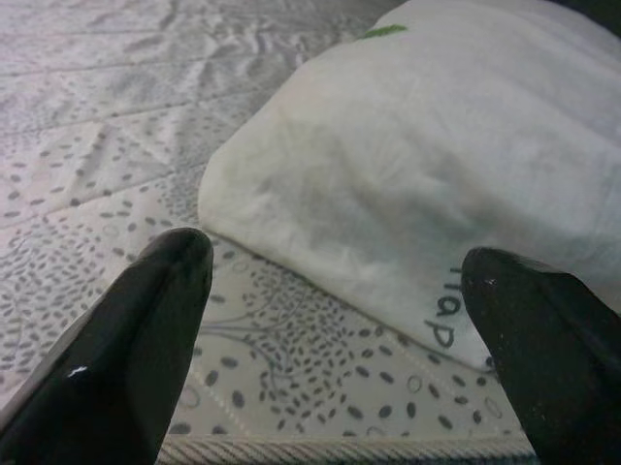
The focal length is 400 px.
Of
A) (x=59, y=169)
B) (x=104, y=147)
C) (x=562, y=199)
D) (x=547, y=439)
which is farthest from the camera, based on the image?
(x=104, y=147)

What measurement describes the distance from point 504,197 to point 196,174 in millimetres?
228

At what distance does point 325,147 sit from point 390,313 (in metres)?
0.112

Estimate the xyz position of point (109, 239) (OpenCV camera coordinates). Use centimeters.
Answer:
(-12.9, 0.4, 24.6)

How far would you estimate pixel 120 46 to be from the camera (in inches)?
18.65

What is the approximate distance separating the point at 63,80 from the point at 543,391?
45.9 cm

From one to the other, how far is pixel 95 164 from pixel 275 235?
155 mm

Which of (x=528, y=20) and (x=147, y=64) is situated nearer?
(x=528, y=20)

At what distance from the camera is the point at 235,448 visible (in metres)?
0.177

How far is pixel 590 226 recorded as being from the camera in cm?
19.3

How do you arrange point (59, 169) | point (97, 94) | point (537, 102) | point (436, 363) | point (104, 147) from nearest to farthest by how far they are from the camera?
point (537, 102) → point (436, 363) → point (59, 169) → point (104, 147) → point (97, 94)

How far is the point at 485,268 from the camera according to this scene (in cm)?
9.1

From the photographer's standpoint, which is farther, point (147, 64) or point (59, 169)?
point (147, 64)

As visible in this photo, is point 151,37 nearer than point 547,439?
No

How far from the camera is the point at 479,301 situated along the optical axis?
94 millimetres

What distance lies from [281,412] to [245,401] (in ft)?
0.061

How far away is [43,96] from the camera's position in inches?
13.84

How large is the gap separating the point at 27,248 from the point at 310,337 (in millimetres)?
172

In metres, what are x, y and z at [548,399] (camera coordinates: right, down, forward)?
(0.041, 0.030, 0.069)

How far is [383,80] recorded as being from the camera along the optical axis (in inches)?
9.62

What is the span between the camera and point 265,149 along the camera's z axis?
0.265 metres

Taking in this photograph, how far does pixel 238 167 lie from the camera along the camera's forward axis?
27.2cm

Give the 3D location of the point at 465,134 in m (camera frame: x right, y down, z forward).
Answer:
(0.082, -0.054, 0.215)
